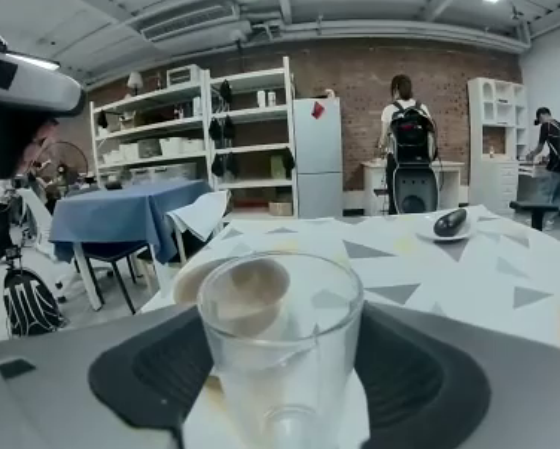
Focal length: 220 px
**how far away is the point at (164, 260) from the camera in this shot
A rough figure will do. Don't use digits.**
three feet

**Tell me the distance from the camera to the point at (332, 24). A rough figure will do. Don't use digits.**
seven feet

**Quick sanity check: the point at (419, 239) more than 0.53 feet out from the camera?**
yes

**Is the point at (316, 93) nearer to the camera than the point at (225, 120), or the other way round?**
the point at (225, 120)

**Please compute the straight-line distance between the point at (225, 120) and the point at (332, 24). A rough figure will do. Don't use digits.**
six feet

